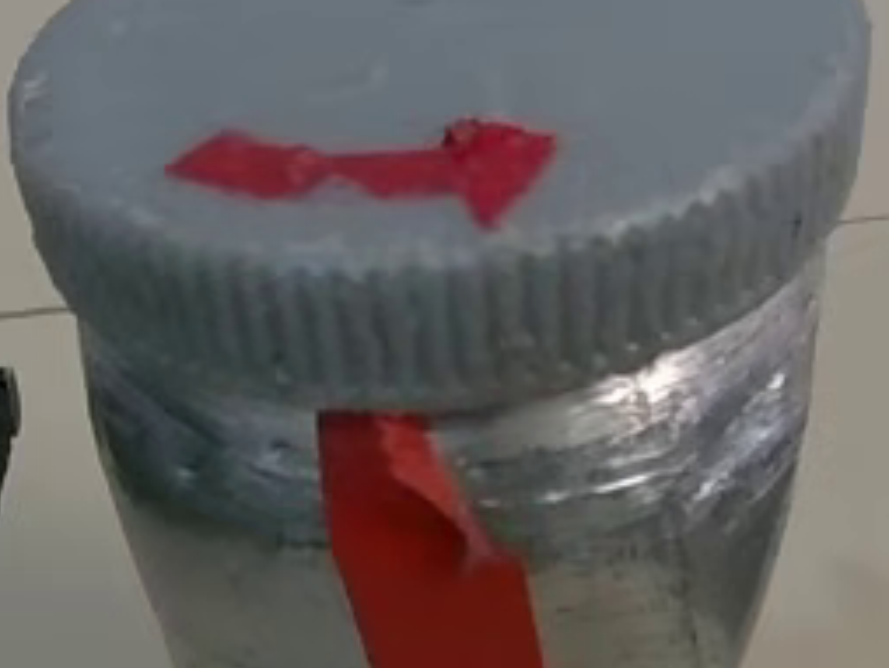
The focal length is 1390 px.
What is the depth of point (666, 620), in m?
0.084
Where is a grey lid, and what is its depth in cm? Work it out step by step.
Pixel: (635, 8)
Opposite edges: (12, 132), (859, 132)
Size in the image = 859 − 12 = 847 px
Real size ≈ 4.7 cm
Depth = focal length × real size ÷ size in the image = 1390 × 4.7 ÷ 847 = 7.7 cm
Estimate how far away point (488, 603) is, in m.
0.076
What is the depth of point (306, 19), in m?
0.082
